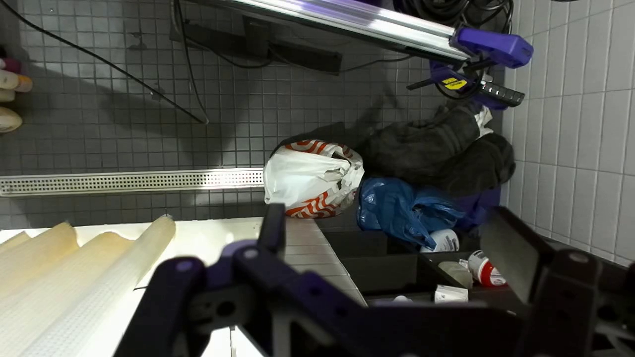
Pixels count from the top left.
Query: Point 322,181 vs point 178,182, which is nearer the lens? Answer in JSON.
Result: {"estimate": "point 322,181"}
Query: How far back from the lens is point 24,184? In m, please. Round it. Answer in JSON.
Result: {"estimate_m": 1.3}
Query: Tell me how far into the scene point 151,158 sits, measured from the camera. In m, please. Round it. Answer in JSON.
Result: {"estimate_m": 1.4}
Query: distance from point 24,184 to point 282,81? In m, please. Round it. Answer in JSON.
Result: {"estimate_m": 1.0}
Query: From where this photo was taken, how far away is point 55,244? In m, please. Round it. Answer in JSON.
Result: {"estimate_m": 1.2}
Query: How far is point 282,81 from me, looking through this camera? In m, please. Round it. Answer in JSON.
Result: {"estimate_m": 1.4}
